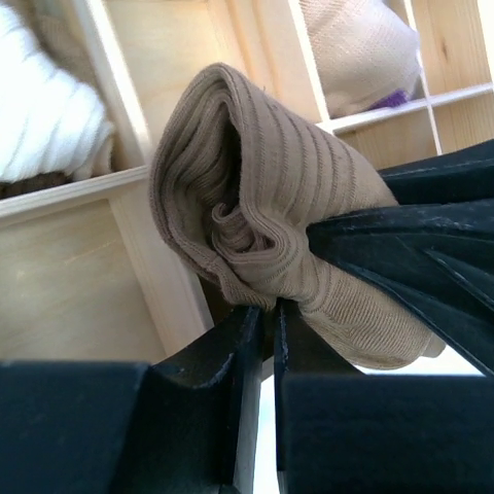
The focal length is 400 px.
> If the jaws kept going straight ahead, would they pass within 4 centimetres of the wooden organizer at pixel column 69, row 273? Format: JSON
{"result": false}
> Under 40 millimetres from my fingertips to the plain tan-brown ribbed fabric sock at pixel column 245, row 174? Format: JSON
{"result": false}
